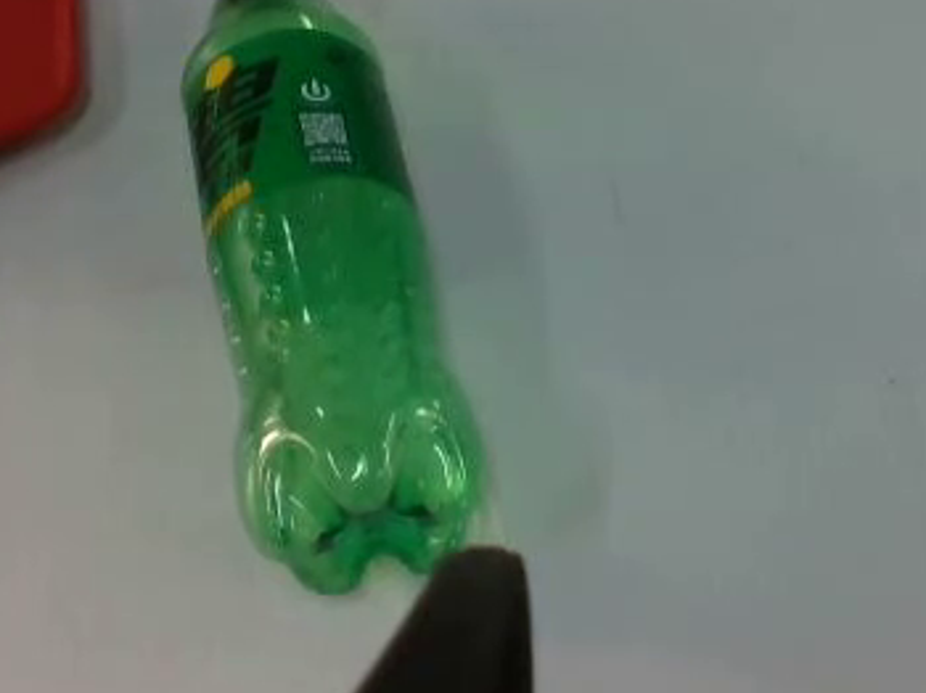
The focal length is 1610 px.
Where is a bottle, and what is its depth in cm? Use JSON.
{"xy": [358, 443], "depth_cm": 39.9}
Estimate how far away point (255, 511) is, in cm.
40.6
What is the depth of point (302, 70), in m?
0.466
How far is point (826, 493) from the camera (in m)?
0.443
